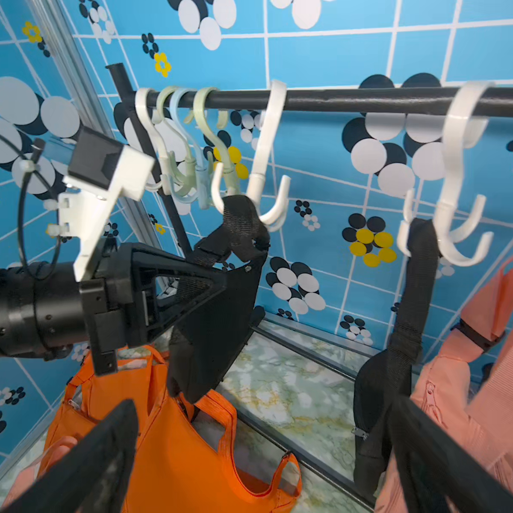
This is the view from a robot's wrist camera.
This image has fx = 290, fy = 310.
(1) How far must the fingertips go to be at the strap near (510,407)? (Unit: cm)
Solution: 23.7 centimetres
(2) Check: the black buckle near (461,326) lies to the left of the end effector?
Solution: No
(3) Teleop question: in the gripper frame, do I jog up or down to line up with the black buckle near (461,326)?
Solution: Down
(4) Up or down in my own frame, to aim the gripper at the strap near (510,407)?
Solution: Down
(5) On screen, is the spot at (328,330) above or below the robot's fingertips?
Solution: Above
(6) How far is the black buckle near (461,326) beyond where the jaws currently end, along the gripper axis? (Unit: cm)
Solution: 22.6 centimetres
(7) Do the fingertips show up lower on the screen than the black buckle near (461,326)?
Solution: Yes
